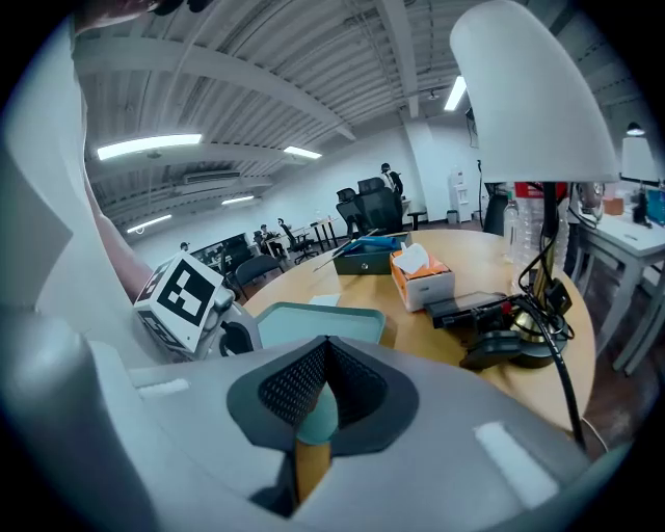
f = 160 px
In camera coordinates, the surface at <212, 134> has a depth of 1948 mm.
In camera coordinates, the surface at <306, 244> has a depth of 3923 mm.
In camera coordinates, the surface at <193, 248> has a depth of 3964 mm.
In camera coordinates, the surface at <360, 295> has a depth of 387 mm.
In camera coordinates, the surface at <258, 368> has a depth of 61 mm.
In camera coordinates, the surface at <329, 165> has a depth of 4042 mm.
